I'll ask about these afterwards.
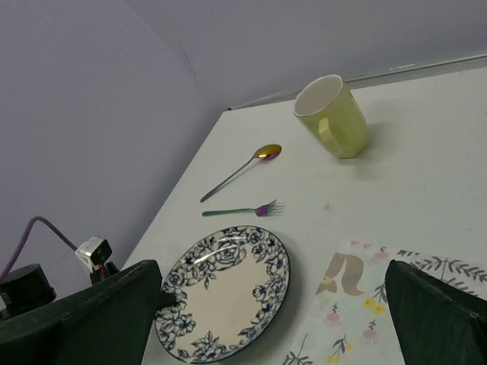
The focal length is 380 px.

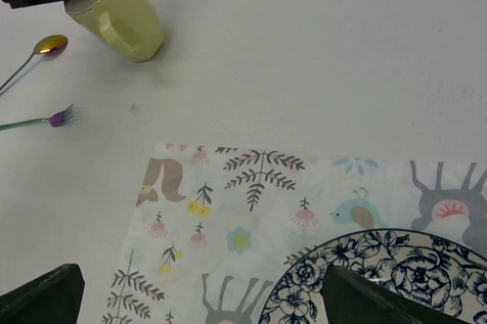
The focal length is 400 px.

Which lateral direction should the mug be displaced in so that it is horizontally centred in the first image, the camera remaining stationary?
Left.
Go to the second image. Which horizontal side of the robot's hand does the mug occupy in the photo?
Left.
